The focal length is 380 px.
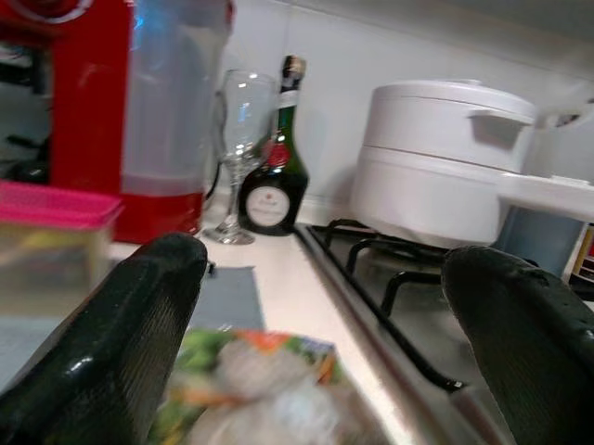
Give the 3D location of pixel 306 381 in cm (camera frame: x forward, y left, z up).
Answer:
(16.3, -0.4, -7.1)

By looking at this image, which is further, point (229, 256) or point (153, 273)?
point (229, 256)

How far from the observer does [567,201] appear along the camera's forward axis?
0.37 metres

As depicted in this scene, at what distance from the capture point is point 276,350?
181 millimetres

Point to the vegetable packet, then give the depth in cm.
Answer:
[251, 384], 15.4 cm

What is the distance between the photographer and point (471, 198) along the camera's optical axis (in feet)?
1.32

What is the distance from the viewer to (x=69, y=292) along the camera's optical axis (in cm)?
22.2

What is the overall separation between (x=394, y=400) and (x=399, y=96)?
1.077 ft

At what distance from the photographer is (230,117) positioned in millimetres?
506

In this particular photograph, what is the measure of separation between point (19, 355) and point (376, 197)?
36.3cm

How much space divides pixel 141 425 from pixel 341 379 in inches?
4.74

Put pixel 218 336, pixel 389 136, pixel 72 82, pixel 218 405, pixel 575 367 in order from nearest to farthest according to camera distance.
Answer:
pixel 575 367, pixel 218 405, pixel 218 336, pixel 72 82, pixel 389 136

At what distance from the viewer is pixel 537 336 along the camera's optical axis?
6.6 centimetres

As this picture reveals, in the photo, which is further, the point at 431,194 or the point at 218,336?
the point at 431,194

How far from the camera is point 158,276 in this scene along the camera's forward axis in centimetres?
7.0

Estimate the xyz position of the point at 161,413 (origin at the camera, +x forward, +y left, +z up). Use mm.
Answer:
(136, 50, -71)

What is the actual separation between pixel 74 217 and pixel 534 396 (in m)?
0.22

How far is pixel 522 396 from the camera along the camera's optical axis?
2.84 inches
